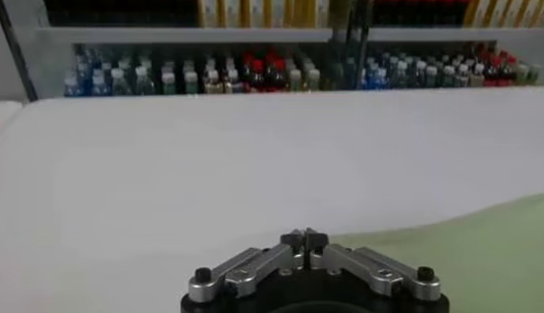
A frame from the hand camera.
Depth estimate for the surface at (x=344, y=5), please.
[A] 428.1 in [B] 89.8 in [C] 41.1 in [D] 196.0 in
[C]
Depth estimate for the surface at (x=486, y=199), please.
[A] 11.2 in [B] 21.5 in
[A]
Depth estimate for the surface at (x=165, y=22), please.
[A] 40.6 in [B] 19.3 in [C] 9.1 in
[A]
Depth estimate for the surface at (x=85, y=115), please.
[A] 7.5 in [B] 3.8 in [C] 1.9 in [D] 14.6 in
[D]
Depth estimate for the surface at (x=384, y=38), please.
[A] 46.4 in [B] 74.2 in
[A]
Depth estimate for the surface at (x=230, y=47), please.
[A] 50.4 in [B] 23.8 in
[A]
